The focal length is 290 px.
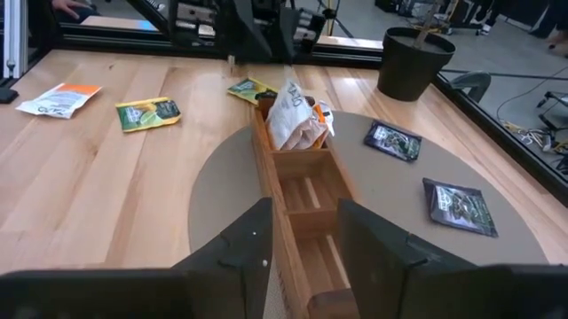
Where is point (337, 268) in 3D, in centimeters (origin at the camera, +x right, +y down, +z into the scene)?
(4.9, 9.3, 24.9)

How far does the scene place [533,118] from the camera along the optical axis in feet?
7.908

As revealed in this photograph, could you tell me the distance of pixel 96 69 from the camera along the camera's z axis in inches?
18.18

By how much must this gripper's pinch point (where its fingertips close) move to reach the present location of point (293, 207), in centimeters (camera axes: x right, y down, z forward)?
(0.1, 3.0, 18.6)

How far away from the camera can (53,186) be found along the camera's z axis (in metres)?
0.284

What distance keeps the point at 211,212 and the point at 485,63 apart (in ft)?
13.127

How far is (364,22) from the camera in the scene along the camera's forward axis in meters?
3.843

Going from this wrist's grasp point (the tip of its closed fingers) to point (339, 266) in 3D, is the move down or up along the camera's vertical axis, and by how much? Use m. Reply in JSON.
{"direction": "down", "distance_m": 0.074}

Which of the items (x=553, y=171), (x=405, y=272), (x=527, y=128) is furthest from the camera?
(x=527, y=128)

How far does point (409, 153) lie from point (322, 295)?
0.284 meters

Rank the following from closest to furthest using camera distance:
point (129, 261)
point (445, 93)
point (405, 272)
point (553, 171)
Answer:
point (405, 272)
point (129, 261)
point (553, 171)
point (445, 93)

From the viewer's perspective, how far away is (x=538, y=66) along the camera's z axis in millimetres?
3389

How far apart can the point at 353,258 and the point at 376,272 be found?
0.62 inches

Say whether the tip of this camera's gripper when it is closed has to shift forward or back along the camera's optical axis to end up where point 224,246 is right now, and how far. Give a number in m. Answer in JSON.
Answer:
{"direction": "back", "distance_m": 0.043}

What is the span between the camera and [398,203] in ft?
1.080

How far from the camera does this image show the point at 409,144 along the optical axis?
410 mm

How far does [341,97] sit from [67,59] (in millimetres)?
464

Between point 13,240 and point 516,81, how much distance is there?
12.946 feet

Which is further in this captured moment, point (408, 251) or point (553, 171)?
point (553, 171)

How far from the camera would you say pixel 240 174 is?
33.1 cm

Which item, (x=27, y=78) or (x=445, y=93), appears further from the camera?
(x=445, y=93)

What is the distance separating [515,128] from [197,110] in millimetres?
2685

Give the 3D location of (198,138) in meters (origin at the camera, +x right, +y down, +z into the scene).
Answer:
(-0.106, -0.029, 0.367)

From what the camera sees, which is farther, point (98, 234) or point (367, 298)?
point (98, 234)

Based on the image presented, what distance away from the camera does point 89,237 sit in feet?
0.822

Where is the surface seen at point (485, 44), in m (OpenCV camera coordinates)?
(2.711, -1.553, 3.793)

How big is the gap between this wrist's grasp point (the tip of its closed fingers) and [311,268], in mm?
157
